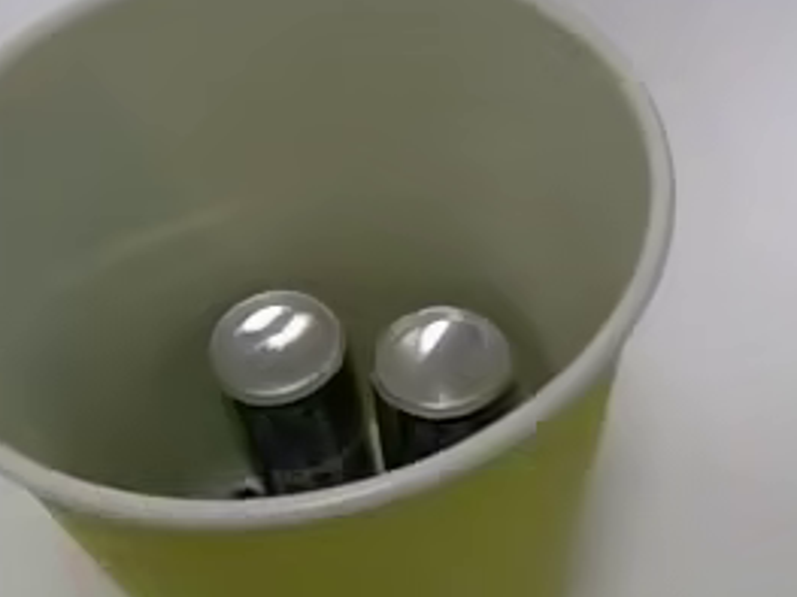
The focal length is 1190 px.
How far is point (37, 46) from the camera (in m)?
0.346
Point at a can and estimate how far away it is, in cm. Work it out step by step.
Location: (289, 371)
Edges: (236, 410), (351, 371)
Span in the image = sqrt((351 - 236)^2 + (410 - 371)^2) = 121 px
Real span: about 4.0 cm
Depth = focal length * real span / span in the image = 1190 * 4.0 / 121 = 39.3 cm
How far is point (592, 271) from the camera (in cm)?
36.9
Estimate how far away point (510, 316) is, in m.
0.437
